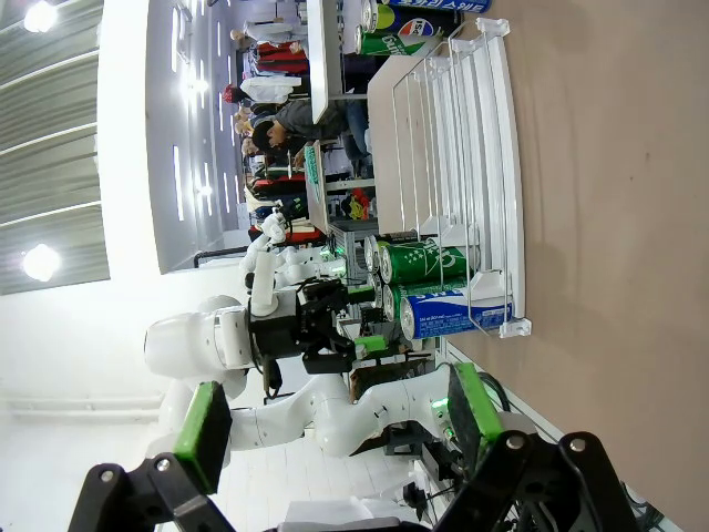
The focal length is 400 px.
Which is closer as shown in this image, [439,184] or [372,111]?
[439,184]

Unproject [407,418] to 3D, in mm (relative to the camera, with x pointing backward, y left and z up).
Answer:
(-1012, -133, -370)

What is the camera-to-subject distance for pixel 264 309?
483mm

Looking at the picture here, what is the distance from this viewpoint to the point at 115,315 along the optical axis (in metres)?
4.296

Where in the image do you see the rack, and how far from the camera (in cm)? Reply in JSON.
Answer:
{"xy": [487, 165], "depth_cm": 49.0}

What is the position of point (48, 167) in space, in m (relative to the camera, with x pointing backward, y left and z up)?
(-3.969, 4.022, 1.439)

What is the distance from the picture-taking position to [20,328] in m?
4.027

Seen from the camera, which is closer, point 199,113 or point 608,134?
point 608,134

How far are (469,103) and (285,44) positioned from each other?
20.876 ft

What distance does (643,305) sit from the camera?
27.3 cm

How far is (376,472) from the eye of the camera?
357.4cm

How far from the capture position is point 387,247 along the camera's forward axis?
1.738 ft

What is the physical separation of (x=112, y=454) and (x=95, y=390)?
103.3 centimetres

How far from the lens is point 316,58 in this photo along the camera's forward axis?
79.10 inches

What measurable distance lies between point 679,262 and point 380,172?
0.854m

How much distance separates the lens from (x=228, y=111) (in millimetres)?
6949

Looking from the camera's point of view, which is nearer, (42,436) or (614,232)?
(614,232)

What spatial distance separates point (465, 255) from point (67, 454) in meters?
5.154
